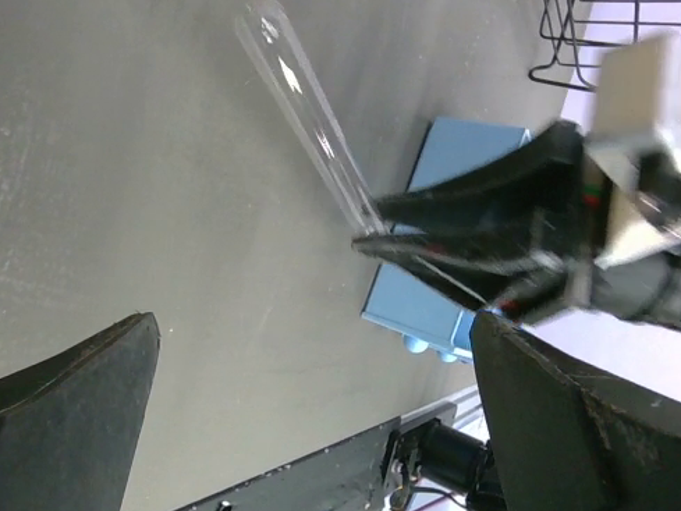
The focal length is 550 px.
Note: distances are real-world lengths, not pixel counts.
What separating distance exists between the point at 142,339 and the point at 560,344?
816mm

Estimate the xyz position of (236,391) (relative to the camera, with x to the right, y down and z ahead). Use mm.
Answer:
(-59, 77, 303)

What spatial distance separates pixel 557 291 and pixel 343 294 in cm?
16.7

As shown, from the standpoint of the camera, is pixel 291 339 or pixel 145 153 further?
pixel 291 339

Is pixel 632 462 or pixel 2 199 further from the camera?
pixel 2 199

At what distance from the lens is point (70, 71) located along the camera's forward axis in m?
0.172

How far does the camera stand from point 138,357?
0.131 metres

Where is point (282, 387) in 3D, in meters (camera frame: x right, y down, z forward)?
(-0.038, 0.084, 0.345)

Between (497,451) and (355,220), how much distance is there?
207 mm

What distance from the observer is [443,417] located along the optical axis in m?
0.668

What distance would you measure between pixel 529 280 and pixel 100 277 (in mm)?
181

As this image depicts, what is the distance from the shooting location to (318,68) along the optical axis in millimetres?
287

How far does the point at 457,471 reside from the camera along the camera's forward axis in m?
0.571

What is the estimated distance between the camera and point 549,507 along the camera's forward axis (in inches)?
3.96

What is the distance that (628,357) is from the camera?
797 mm

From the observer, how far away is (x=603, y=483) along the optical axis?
82 mm

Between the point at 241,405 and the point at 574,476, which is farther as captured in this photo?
the point at 241,405

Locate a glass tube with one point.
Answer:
(304, 107)
